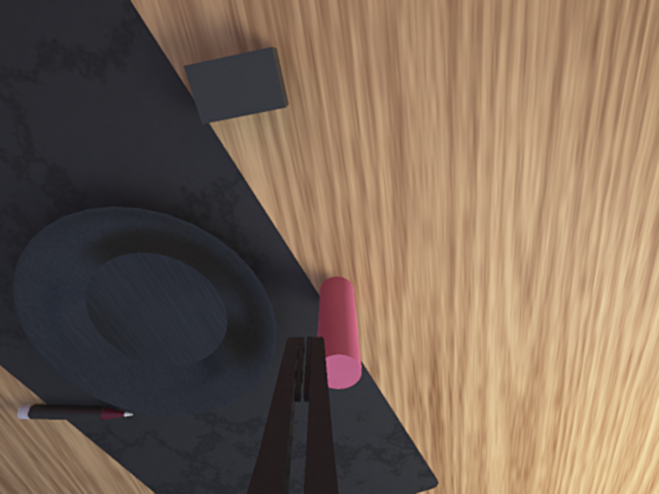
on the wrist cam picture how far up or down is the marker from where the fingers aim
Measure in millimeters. 188 mm down
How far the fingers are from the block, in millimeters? 150 mm
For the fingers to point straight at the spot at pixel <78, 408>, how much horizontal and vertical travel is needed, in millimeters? 224 mm to the left, then 187 mm down
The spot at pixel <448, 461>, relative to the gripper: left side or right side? right
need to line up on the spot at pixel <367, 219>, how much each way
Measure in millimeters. 39 mm to the right, then 2 mm up
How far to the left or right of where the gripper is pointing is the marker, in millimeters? 231 mm to the left
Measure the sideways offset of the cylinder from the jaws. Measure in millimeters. 17 mm to the right
